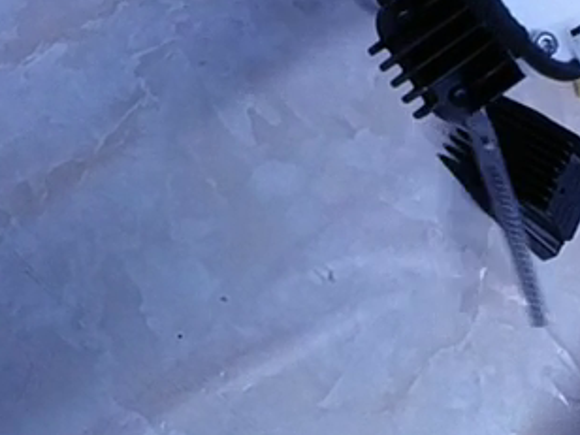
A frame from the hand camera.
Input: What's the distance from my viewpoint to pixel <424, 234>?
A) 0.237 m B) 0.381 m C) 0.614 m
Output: A
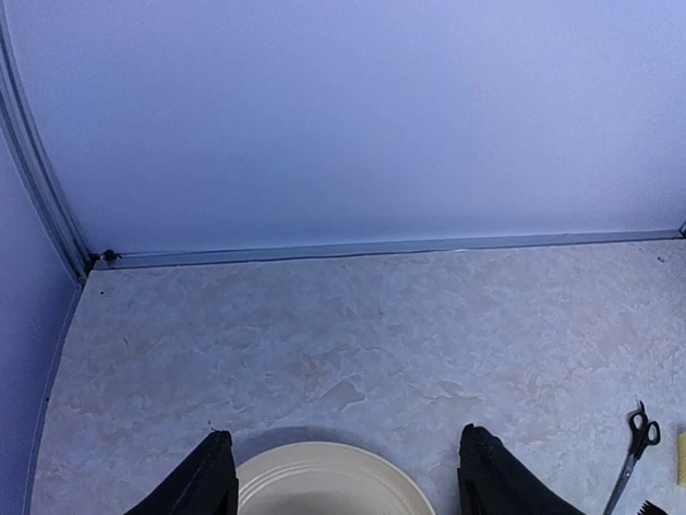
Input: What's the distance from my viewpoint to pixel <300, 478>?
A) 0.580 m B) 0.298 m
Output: B
